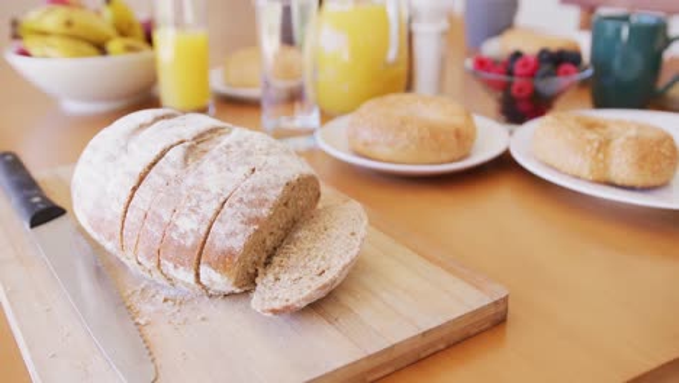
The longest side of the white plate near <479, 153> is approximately eight inches.
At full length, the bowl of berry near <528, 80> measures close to five inches.
